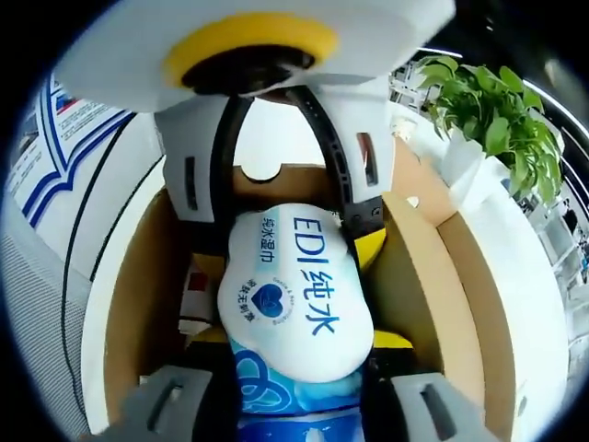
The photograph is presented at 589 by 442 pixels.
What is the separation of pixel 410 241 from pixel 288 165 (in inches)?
3.71

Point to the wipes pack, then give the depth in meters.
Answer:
(294, 295), 0.086 meters

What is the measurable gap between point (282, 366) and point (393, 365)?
47 mm

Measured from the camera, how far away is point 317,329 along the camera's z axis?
0.077 m

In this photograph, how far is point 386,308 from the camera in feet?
0.338

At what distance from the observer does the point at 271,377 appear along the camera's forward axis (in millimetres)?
66

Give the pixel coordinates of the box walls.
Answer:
(414, 276)

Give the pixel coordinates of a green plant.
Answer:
[488,101]

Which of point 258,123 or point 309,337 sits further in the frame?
point 258,123

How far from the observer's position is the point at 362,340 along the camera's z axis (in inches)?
3.02

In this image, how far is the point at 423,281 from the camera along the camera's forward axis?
0.083 metres

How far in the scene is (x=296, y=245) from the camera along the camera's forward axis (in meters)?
0.105

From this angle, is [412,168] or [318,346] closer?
[318,346]

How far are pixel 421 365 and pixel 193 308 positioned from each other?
14.4 cm

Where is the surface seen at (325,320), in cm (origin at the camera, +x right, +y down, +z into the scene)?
(1.0, 3.7, 8.0)

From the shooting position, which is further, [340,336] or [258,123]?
[258,123]

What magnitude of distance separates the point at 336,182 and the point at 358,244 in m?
0.040

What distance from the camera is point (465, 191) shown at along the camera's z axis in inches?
11.41

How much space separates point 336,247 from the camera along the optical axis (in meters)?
0.111

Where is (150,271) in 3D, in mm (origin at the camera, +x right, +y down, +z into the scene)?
(-95, 21, 92)
